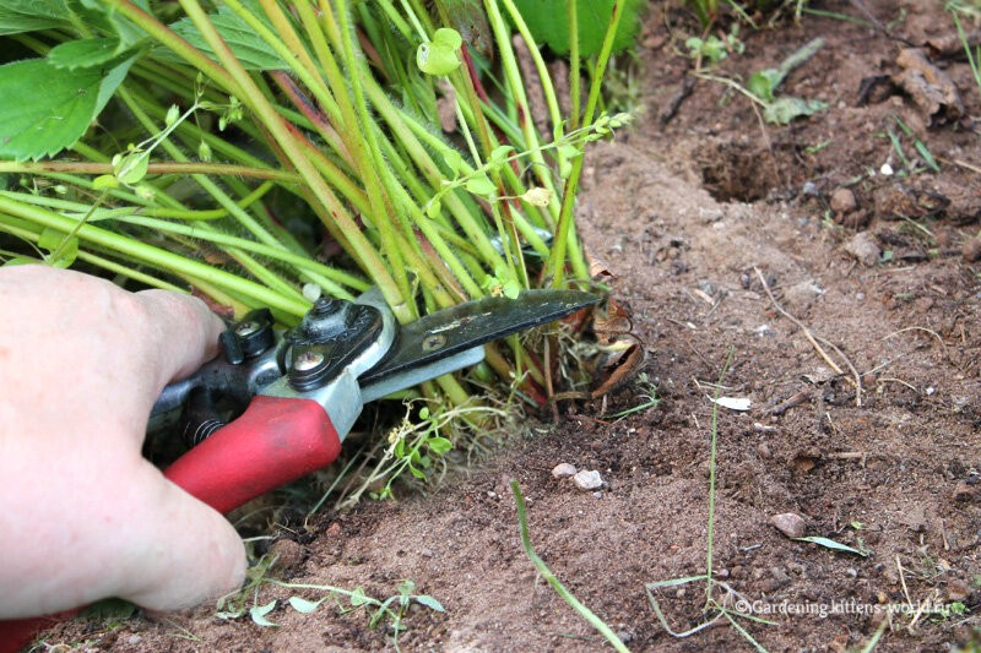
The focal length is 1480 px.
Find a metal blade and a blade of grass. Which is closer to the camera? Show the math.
Metal blade: pixel (472, 330), depth: about 38.1 cm
Blade of grass: pixel (554, 580), depth: about 32.3 cm
Comparison: 32.3 < 38.1
Closer to the camera: blade of grass
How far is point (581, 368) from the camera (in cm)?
41.5
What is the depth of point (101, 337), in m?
0.346
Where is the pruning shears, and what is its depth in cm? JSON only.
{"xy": [320, 385], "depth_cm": 37.2}
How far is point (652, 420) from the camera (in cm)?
39.9
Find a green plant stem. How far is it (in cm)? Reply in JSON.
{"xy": [713, 482], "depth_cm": 36.0}
